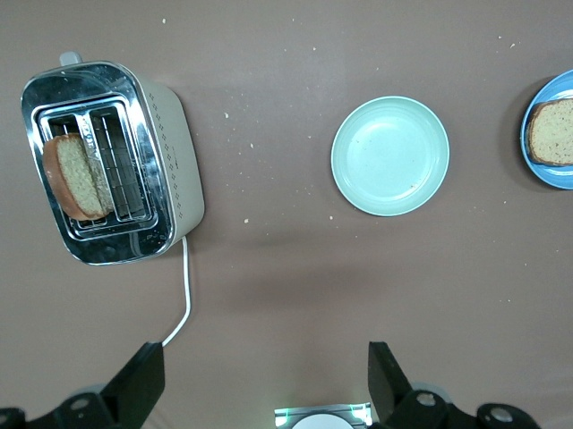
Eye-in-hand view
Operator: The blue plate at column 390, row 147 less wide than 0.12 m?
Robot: no
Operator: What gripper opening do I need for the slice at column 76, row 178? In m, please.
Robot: Looks like 0.063 m.
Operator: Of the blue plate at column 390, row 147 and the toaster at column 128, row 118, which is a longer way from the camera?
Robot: The blue plate is the more distant one.
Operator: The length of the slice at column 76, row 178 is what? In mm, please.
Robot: It's 102 mm long.
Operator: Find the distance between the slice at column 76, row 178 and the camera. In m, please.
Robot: Its depth is about 0.399 m.
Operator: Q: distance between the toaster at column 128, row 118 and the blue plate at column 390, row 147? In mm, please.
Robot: I get 407 mm.
